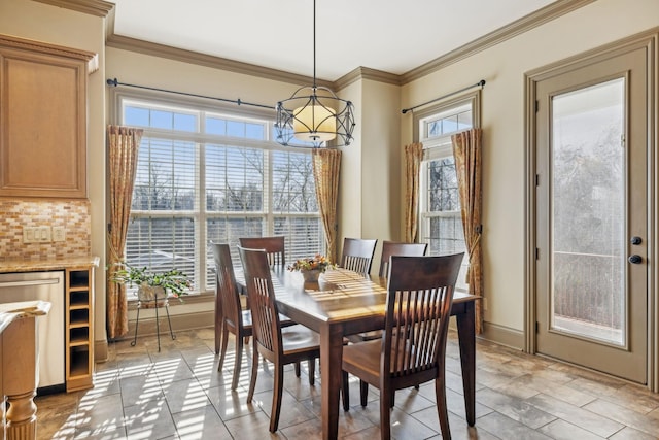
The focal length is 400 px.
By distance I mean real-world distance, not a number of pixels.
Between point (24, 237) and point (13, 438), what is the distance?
2.03 meters

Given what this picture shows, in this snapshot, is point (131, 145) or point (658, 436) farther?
point (131, 145)

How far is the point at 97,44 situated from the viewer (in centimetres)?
332

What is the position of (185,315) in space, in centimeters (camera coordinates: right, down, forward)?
(-154, 103, 430)

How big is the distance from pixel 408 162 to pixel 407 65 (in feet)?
3.67

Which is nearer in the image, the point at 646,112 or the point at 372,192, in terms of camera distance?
the point at 646,112

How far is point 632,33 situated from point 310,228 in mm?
3592

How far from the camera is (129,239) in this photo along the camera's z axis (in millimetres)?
4031

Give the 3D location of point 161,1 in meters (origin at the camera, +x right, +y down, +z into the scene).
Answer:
(-1.39, -1.80, 3.30)

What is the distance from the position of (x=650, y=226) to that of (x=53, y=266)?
4107 mm

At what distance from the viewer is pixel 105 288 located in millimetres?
3639

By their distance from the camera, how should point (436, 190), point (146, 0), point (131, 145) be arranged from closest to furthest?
point (146, 0), point (131, 145), point (436, 190)

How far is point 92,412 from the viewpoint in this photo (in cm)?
249

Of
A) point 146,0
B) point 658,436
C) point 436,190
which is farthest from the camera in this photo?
point 436,190

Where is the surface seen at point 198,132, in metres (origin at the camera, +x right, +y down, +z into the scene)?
(-1.44, -0.96, 4.40)

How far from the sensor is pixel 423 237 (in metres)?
4.77

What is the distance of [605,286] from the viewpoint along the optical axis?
3.07 m

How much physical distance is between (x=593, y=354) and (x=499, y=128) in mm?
2090

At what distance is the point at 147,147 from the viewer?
13.5 ft

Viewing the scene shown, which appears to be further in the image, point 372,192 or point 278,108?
point 372,192

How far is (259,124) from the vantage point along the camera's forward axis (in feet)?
15.7

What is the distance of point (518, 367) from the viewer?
10.6 feet

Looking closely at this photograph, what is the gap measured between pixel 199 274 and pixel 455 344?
2.76m
